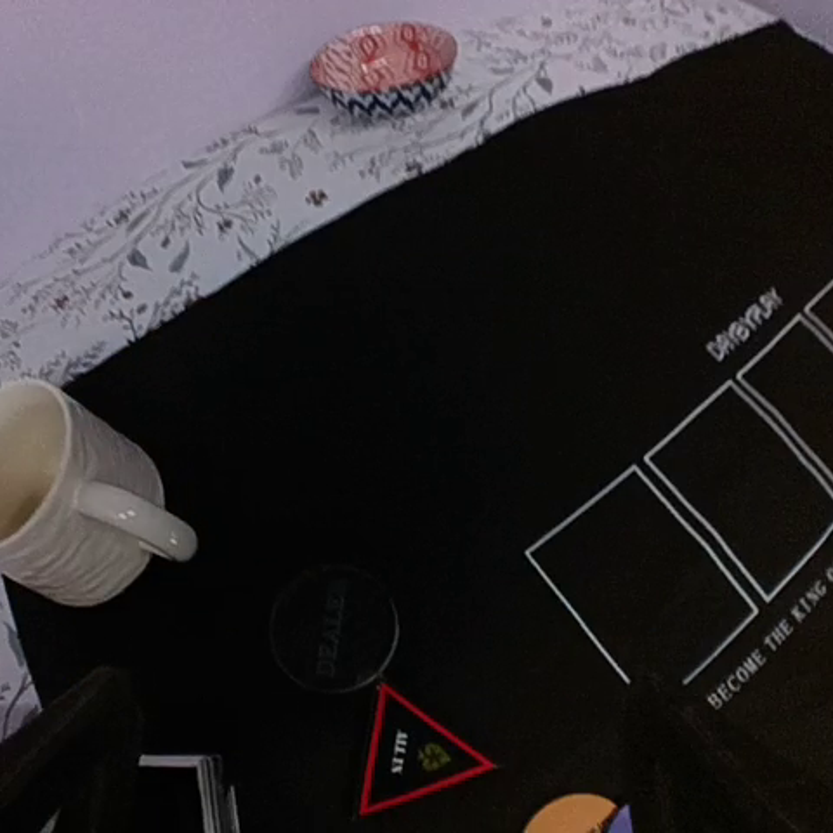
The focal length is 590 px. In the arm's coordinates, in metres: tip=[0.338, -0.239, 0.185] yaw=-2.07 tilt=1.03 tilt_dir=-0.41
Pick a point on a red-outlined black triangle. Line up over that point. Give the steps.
Red-outlined black triangle: pixel (483, 764)
Spot straight below the gripper: (434, 734)
Offset right in the picture ≈ 0.019 m
Offset up in the picture ≈ -0.015 m
Picture right, in the arm's axes = (cos(yaw), sin(yaw)) = (cos(-2.07), sin(-2.07)) = (-0.479, -0.878)
Picture up, in the arm's axes = (-sin(yaw), cos(yaw)) = (0.878, -0.479)
Move = offset right · picture right + offset up · picture up = 0.019 · (-0.479, -0.878) + (-0.015) · (0.878, -0.479) = (-0.022, -0.009) m
Target = tip + move = (0.338, -0.239) + (-0.022, -0.009) = (0.316, -0.248) m
Length of the move = √((-0.022)² + (-0.009)²) = 0.024 m
Lined up to begin with (within 0.02 m)? 0.024 ≥ 0.02, so no
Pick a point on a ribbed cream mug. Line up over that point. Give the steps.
Ribbed cream mug: pixel (44, 460)
Spot straight below the gripper: (434, 734)
Offset right in the picture ≈ -0.196 m
Offset up in the picture ≈ 0.122 m
Picture right, in the arm's axes = (cos(yaw), sin(yaw)) = (cos(-2.07), sin(-2.07)) = (-0.479, -0.878)
Picture up, in the arm's axes = (-sin(yaw), cos(yaw)) = (0.878, -0.479)
Move = offset right · picture right + offset up · picture up = -0.196 · (-0.479, -0.878) + 0.122 · (0.878, -0.479) = (0.201, 0.114) m
Target = tip + move = (0.338, -0.239) + (0.201, 0.114) = (0.539, -0.125) m
Length of the move = √(0.201² + 0.114²) = 0.231 m
Lined up to begin with (within 0.02 m)? 0.231 ≥ 0.02, so no
